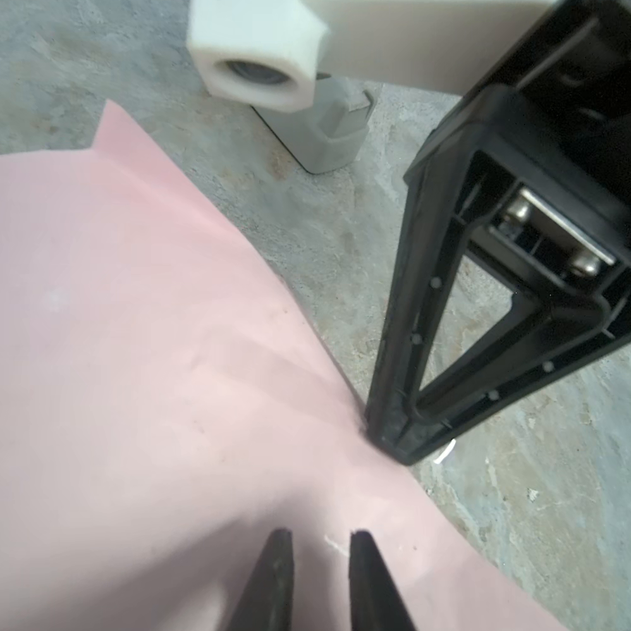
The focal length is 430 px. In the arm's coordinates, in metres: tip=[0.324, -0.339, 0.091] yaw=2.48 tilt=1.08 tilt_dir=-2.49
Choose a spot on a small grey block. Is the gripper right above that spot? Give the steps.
Small grey block: pixel (334, 133)
Where the gripper would land: (230, 562)
Error right in the picture: about 0.032 m
Error up in the picture: about 0.213 m
Picture right, in the arm's axes = (cos(yaw), sin(yaw)) = (cos(2.48), sin(2.48)) = (-0.789, 0.614)
Picture up, in the arm's axes = (-sin(yaw), cos(yaw)) = (-0.614, -0.789)
Move = error right * picture right + error up * picture up = 0.032 * (-0.789, 0.614) + 0.213 * (-0.614, -0.789) = (-0.156, -0.148) m
New position = tip + move = (0.324, -0.339) + (-0.156, -0.148) = (0.168, -0.487) m
Distance to move = sqrt((-0.156)^2 + (-0.148)^2) = 0.215 m
Lined up (within 0.02 m)? 0.215 >= 0.02, so no
